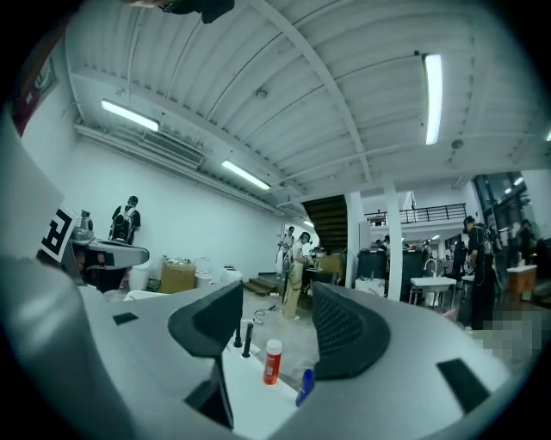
Report the depth value at the spot at (360, 188). Reply in plain English.
The spot at (360, 188) lies at roughly 2.61 meters from the camera.
The spot at (256, 171) — depth? Reply in plain English.
Along the camera's viewing axis, the spot at (256, 171) is 2.96 meters out.
Farther one, the spot at (389, 223) or the spot at (217, 231)? Reply in plain English.
Between the spot at (389, 223) and the spot at (217, 231), the greater distance from the camera belongs to the spot at (217, 231).
Order the spot at (273, 180) and the spot at (307, 138) by distance to the camera: which is closest? Reply in plain English.
The spot at (273, 180) and the spot at (307, 138) differ in depth, and the closer of them is the spot at (307, 138).
Now find how far the spot at (273, 180) is from the spot at (307, 138). Reply in plain English.
A string stretched from the spot at (307, 138) to the spot at (273, 180) would measure 1.55 meters.
At what distance from the camera does the spot at (234, 246) appear? Reply in plain English.
Along the camera's viewing axis, the spot at (234, 246) is 3.62 meters out.
Distance between the spot at (360, 188) and the spot at (234, 246) please
Reply in plain English.
As the crow flies, the spot at (360, 188) to the spot at (234, 246) is 3.59 meters.
